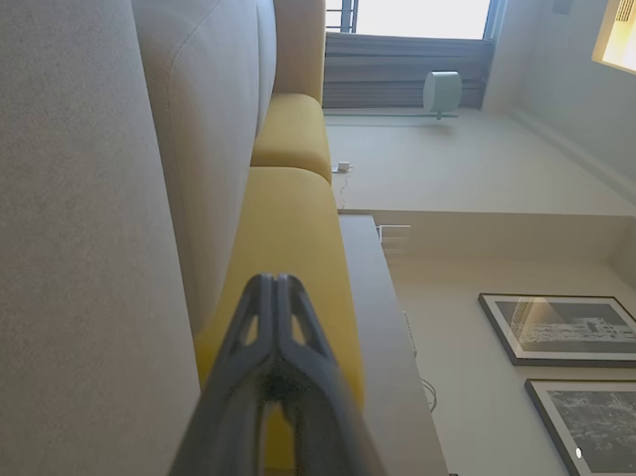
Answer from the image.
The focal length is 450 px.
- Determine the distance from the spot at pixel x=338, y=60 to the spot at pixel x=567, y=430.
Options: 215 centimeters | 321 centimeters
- 321 centimeters
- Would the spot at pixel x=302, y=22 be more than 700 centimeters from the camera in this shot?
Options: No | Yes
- No
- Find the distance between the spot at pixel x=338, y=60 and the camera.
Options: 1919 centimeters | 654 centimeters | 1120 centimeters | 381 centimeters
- 381 centimeters
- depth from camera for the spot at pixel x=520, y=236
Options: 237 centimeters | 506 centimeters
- 237 centimeters
